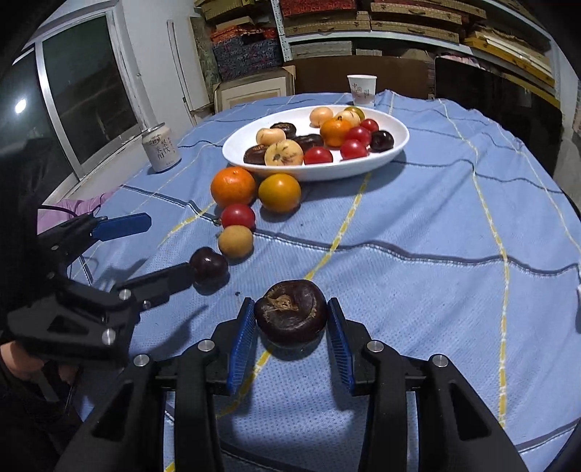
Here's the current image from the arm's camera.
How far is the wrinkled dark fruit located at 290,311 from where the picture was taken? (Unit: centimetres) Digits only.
11.4
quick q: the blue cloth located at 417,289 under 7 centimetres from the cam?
No.
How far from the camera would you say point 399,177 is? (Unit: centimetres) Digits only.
22.6
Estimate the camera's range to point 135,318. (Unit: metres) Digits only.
0.087
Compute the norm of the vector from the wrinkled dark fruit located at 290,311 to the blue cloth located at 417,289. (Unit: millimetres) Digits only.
89
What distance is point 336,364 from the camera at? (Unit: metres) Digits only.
0.112
